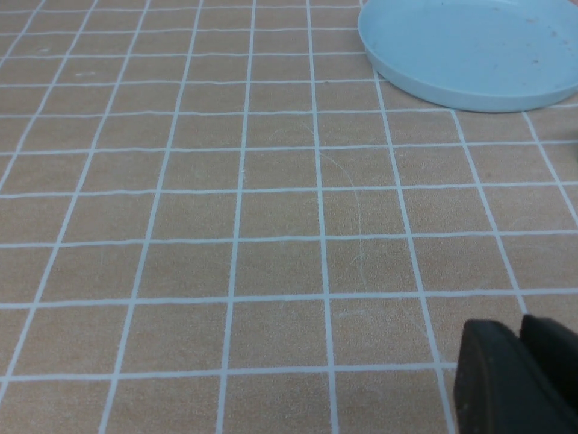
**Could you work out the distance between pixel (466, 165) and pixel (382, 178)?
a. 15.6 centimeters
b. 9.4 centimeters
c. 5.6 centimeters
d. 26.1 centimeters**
c.

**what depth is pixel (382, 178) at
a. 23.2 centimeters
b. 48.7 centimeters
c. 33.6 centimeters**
c.

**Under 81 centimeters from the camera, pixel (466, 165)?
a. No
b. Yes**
b.

